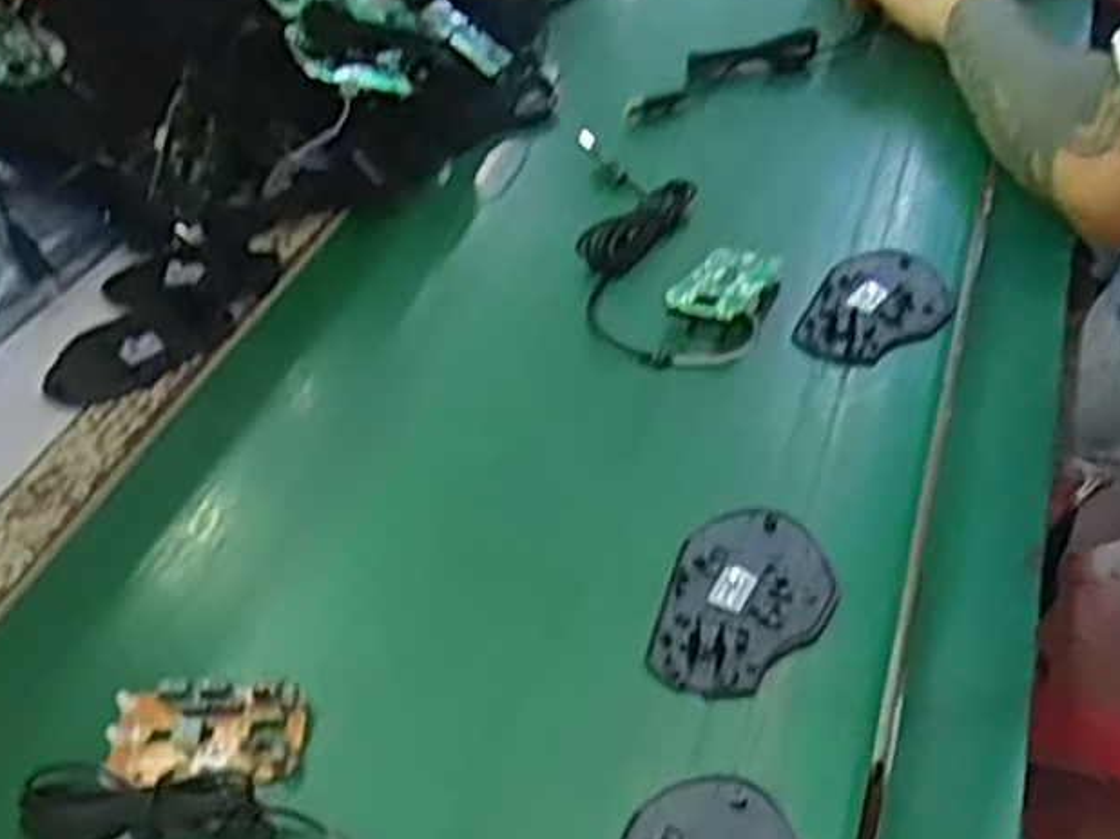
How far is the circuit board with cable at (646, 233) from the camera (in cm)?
72.7
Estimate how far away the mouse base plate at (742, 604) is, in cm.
51.8
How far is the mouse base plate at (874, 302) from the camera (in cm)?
66.3
